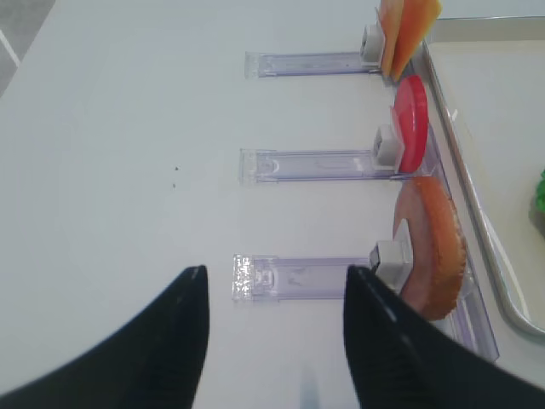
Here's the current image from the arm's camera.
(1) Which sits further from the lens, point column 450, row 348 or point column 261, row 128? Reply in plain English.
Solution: I'd go with point column 261, row 128.
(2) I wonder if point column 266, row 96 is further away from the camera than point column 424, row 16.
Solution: Yes
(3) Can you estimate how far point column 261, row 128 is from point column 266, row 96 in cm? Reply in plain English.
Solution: I'd say 5.0 cm.
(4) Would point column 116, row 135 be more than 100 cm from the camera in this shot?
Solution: No
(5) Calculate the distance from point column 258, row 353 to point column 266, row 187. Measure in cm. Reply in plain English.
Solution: Around 15.1 cm, point to point.
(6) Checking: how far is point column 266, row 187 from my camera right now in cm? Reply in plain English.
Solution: 40.0 cm, roughly.
